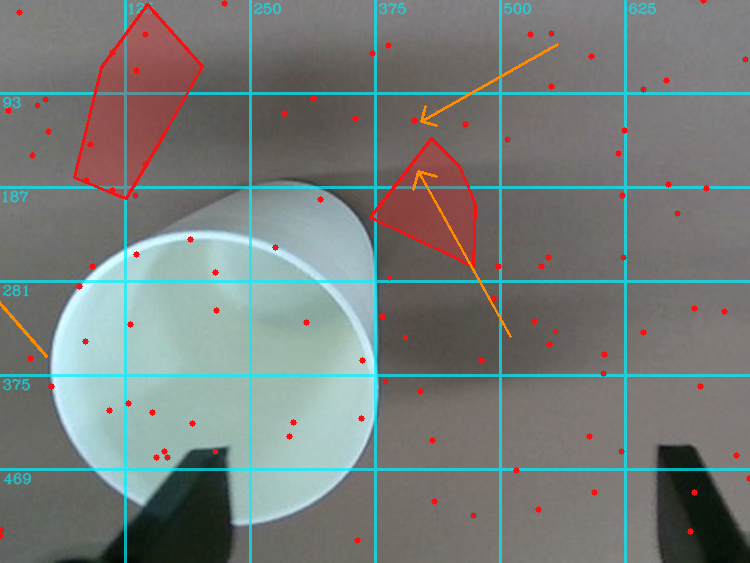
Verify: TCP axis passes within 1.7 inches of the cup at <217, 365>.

no

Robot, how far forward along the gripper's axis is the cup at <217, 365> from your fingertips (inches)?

2.4 inches

